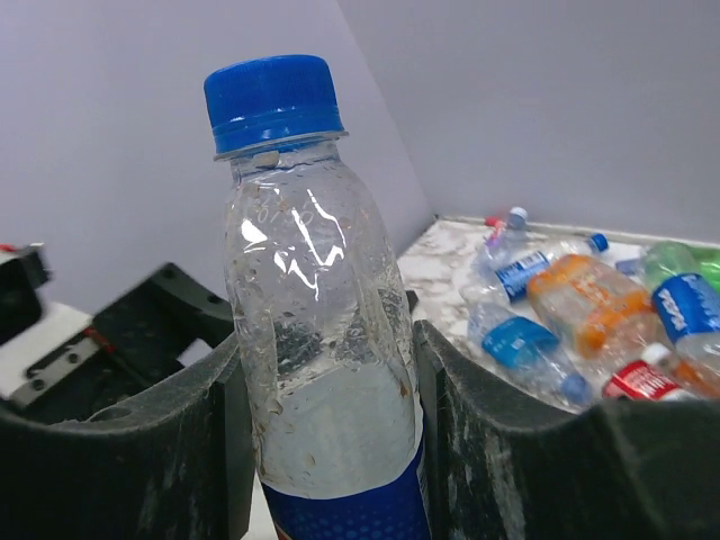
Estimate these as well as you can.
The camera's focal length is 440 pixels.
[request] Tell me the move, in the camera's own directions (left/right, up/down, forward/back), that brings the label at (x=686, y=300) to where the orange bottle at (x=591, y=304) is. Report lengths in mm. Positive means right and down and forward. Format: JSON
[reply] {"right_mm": -62, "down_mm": 9, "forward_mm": 83}
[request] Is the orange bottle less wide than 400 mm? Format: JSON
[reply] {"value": true}
